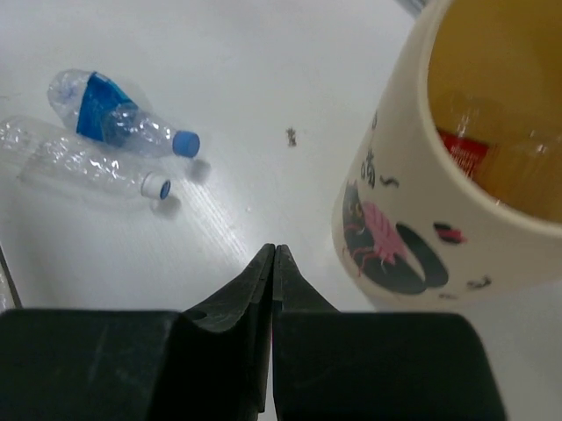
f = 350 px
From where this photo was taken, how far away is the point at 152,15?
56.1 centimeters
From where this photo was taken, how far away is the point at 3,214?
42.7 centimeters
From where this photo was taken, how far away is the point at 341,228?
38.2 centimeters
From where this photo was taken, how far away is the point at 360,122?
49.9 centimeters
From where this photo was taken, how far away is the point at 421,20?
19.8 centimeters
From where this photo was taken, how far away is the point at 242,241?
42.6 centimeters
